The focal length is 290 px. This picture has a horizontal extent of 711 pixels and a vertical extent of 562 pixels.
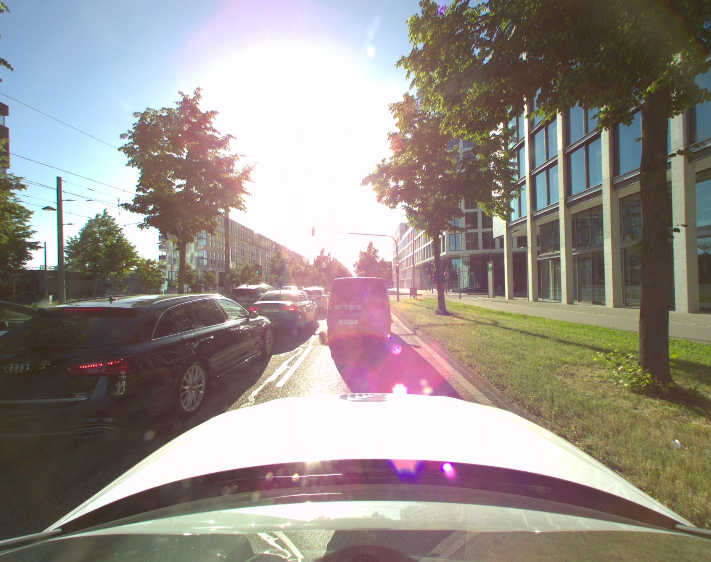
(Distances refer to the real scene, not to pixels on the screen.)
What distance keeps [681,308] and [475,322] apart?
1079 cm

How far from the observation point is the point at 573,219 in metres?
20.2

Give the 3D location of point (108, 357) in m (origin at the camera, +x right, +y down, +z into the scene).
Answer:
(-2.30, 0.71, 2.74)

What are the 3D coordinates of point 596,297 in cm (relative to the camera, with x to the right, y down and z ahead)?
(2294, 153, 2700)

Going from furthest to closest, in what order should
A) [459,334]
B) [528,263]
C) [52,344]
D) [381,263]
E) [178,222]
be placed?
[381,263] > [528,263] > [178,222] > [459,334] > [52,344]

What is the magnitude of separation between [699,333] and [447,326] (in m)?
7.05

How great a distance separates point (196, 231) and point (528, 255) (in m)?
24.8

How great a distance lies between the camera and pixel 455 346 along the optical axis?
20.8 feet

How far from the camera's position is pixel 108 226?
34.9 metres

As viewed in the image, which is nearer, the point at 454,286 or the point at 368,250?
the point at 454,286

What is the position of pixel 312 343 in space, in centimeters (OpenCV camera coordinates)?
(-113, 165, 779)

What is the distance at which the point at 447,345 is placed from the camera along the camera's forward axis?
6.63m

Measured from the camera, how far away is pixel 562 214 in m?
20.6

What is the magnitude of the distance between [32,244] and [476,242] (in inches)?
2104

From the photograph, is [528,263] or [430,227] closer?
[430,227]

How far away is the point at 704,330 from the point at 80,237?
48.8 metres

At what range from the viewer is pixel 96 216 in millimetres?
34834

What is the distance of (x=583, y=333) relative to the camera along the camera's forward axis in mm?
8025

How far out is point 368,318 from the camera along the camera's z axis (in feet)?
24.7

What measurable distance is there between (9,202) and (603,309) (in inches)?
1263

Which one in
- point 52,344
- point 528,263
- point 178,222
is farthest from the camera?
point 528,263

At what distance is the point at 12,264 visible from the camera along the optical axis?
25.7 metres

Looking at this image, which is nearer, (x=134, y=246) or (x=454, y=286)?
(x=134, y=246)
